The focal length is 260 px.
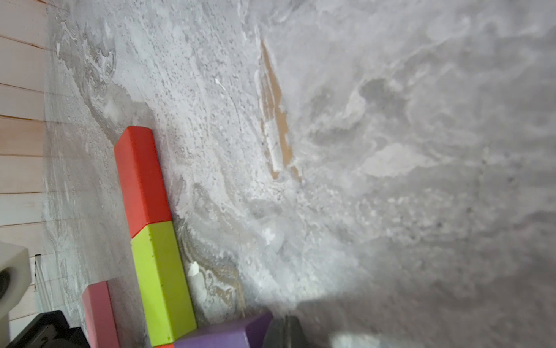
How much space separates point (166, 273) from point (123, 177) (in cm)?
6.7

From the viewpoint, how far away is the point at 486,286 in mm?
57

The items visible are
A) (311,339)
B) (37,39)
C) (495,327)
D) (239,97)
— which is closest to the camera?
(495,327)

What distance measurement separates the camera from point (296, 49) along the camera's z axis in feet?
0.313

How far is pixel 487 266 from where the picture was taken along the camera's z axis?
0.188 ft

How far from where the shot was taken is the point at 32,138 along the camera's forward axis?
0.472 m

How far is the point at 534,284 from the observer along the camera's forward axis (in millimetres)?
52

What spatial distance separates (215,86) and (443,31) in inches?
3.77

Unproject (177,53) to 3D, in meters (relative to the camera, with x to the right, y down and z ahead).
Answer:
(-0.057, -0.063, 0.151)

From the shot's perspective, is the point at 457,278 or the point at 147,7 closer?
the point at 457,278

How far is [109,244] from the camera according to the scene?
236mm

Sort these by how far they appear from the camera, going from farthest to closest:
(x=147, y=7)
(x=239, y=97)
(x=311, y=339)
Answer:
1. (x=147, y=7)
2. (x=239, y=97)
3. (x=311, y=339)

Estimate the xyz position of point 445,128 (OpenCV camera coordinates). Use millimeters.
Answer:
(43, -11, 64)

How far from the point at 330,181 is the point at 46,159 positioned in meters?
0.534

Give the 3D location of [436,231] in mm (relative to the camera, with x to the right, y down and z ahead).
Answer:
(42, 14, 64)

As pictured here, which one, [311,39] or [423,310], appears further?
[311,39]

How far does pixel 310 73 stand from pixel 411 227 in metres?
0.057

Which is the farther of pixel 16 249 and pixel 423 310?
pixel 16 249

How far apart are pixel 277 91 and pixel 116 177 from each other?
0.183 metres

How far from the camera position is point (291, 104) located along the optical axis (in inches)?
3.80

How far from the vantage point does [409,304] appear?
6.8 centimetres

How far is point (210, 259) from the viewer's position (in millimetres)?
132

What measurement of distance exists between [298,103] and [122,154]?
131 mm
